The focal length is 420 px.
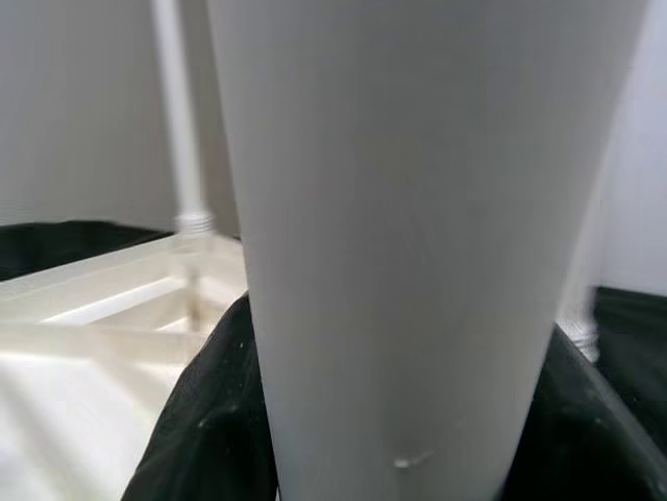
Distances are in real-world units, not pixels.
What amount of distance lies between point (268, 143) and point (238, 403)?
0.113 ft

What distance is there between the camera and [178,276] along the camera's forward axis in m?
0.515

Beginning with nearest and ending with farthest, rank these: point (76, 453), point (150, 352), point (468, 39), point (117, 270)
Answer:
point (468, 39) → point (76, 453) → point (150, 352) → point (117, 270)

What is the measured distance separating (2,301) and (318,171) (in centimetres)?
49.2

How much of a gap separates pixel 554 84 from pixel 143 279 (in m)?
0.524

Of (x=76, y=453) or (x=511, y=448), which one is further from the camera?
(x=76, y=453)

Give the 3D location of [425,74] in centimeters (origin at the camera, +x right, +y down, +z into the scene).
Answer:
(0.9, -1.8, 4.3)

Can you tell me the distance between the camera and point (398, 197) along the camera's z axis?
4.8 centimetres

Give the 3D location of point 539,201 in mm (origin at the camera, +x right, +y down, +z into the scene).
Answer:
(25, -5, 51)

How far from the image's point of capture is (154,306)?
0.449 metres

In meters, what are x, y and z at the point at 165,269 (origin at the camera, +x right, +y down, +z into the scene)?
(-0.211, 0.029, 0.525)

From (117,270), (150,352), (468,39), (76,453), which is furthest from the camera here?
(117,270)

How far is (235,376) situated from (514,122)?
0.049 meters

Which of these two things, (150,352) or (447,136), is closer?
(447,136)

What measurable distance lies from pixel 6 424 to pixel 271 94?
0.329 metres

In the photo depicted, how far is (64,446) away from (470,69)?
0.310m

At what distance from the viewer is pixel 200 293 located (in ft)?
1.510

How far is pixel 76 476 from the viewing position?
23.3 cm

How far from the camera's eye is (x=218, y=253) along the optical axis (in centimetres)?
55.9

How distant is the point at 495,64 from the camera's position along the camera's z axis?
1.69 inches

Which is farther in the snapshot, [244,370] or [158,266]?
[158,266]

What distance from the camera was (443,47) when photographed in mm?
42

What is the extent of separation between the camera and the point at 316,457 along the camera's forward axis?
0.190 ft
